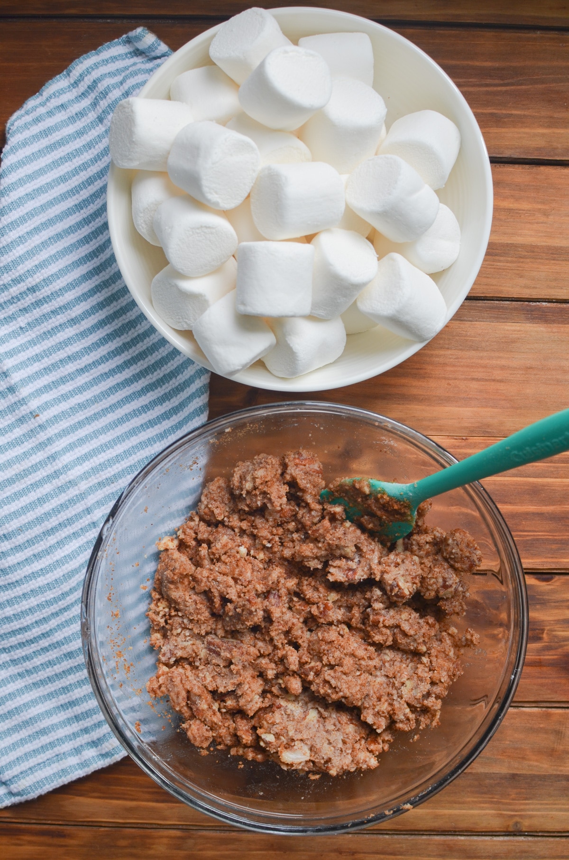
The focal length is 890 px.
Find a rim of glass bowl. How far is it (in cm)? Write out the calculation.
Pixel: (249, 814)
Opposite edges: (122, 745), (497, 511)
Apparent size = sqrt((497 - 122)^2 + (745 - 511)^2) = 442 px
Physical size ≈ 18.9 cm
Distance from the camera = focal length * physical size / apparent size = 890 * 18.9 / 442 = 38.1 cm
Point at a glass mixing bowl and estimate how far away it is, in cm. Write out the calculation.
Pixel: (267, 780)
Opposite edges: (99, 539), (504, 711)
Apparent size = sqrt((504 - 99)^2 + (711 - 539)^2) = 440 px
Physical size ≈ 19.6 cm
Distance from the camera = focal length * physical size / apparent size = 890 * 19.6 / 440 = 39.6 cm
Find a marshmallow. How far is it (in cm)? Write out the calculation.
Pixel: (345, 126)
Opposite edges: (325, 161), (368, 86)
Apparent size = sqrt((368 - 325)^2 + (161 - 86)^2) = 86 px
Physical size ≈ 3.6 cm
Distance from the camera = focal length * physical size / apparent size = 890 * 3.6 / 86 = 37.3 cm
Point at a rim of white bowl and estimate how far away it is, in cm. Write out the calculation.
Pixel: (258, 367)
Opposite edges: (237, 381), (392, 30)
Apparent size = sqrt((392 - 237)^2 + (381 - 30)^2) = 384 px
Physical size ≈ 17.1 cm
Distance from the camera = focal length * physical size / apparent size = 890 * 17.1 / 384 = 39.6 cm
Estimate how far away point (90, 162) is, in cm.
42.3
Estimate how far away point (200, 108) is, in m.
0.39
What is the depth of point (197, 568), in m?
0.39
